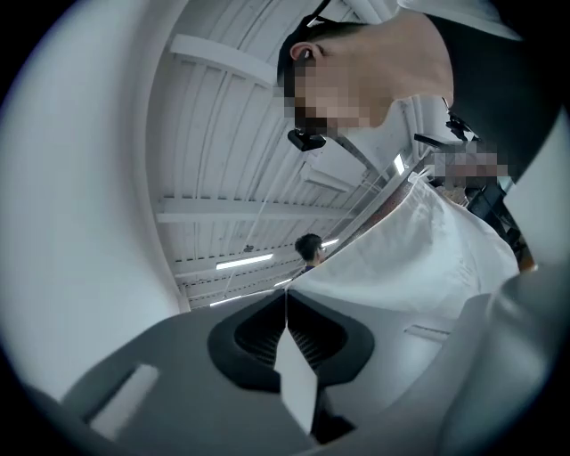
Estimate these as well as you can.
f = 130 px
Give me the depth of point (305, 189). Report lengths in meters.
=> 2.89 metres
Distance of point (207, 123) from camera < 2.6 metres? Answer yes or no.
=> yes
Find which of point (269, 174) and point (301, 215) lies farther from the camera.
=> point (301, 215)
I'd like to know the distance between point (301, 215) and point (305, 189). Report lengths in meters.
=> 0.60 metres
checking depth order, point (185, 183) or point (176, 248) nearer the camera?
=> point (185, 183)
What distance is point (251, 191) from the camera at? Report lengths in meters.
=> 2.25 metres
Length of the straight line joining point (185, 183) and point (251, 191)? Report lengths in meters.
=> 1.05 metres
